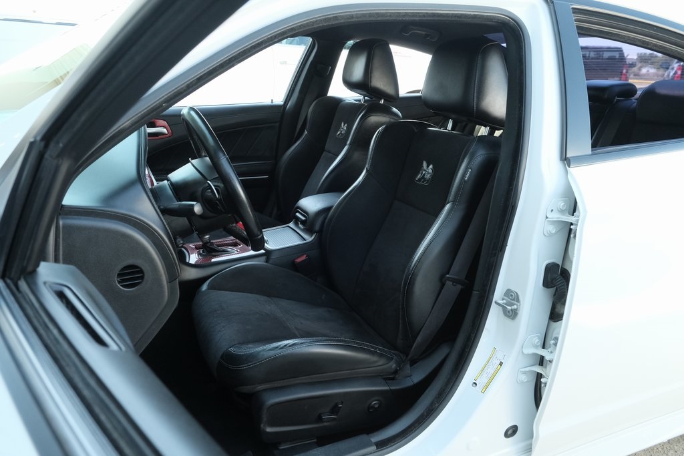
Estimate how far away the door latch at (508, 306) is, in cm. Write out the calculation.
Edges: (495, 299), (514, 319)
True span ≈ 5.7 cm
Span in pixels = sqrt((514 - 495)^2 + (319 - 299)^2) = 28 px
Focal length ≈ 510 px
Distance = focal length * true span / span in pixels = 510 * 5.7 / 28 = 103.8 cm
